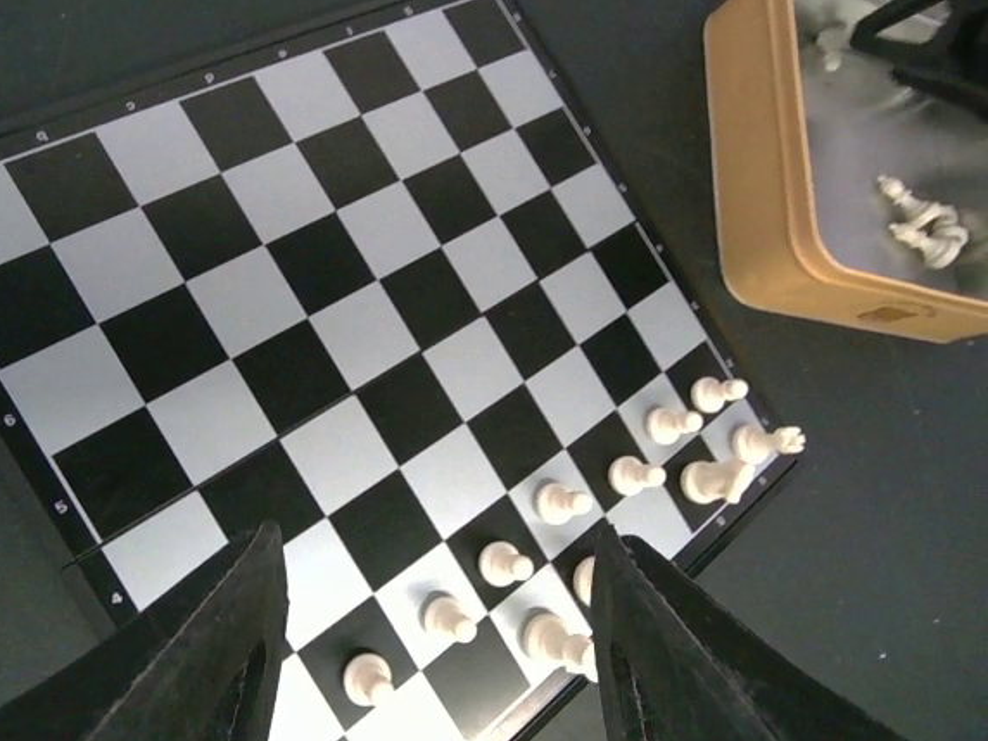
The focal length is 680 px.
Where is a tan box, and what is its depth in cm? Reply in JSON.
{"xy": [783, 270], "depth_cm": 31.8}
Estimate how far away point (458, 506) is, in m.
0.253
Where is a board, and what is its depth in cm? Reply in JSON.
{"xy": [334, 284], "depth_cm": 25.6}
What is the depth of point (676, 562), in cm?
28.2
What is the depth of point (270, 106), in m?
0.263
